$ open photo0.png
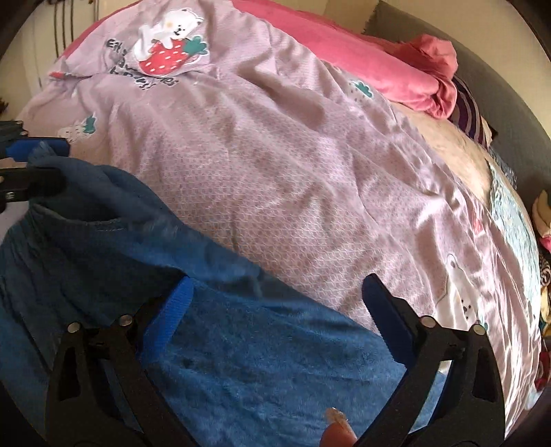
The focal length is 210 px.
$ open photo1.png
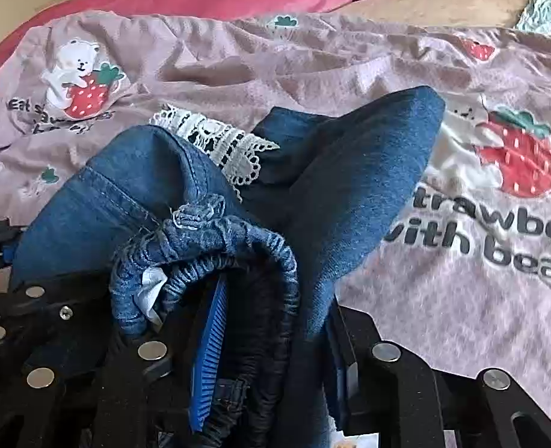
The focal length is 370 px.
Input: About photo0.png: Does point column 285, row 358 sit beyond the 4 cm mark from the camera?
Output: Yes
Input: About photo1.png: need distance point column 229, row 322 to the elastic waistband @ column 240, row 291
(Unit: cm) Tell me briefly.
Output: That's roughly 1.1 cm.
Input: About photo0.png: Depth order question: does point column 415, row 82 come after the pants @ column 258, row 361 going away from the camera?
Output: Yes
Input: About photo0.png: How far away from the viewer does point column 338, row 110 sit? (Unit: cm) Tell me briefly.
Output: The depth is 22.9 cm.
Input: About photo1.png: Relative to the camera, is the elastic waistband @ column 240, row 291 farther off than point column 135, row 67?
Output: No
